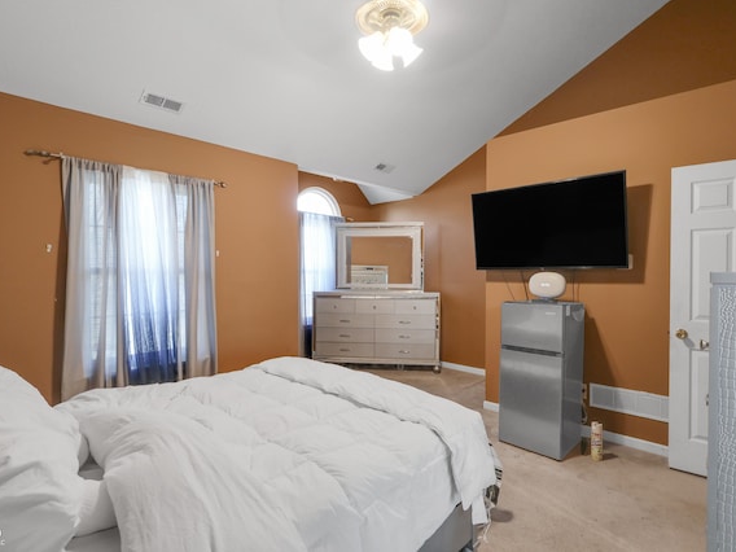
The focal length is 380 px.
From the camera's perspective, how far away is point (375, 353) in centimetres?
491

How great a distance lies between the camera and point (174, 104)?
307 cm

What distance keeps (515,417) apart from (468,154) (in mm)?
3261

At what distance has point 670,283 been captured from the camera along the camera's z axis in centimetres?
247

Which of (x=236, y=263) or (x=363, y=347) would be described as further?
(x=363, y=347)

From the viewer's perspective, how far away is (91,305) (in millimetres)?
2905

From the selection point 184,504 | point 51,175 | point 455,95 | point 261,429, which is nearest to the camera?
point 184,504

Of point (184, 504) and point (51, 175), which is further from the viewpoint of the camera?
point (51, 175)

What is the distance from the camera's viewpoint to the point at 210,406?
5.91ft

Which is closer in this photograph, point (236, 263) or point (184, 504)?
point (184, 504)

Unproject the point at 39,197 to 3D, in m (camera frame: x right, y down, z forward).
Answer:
(-2.33, -0.56, 2.75)

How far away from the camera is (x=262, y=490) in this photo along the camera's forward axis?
1004 mm

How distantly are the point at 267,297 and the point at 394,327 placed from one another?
1717 mm

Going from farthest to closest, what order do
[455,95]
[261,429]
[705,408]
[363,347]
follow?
1. [363,347]
2. [455,95]
3. [705,408]
4. [261,429]

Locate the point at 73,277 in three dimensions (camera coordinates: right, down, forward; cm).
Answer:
(-213, 1, 280)

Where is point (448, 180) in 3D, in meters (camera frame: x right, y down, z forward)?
(1.10, -1.28, 5.02)

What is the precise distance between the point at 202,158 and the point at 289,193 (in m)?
0.92

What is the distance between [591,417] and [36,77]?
15.3ft

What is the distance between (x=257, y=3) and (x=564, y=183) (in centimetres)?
246

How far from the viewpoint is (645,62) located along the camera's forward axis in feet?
10.5

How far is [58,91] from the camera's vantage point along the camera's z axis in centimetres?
272

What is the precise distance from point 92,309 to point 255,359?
1.48 meters

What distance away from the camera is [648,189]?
2645 millimetres
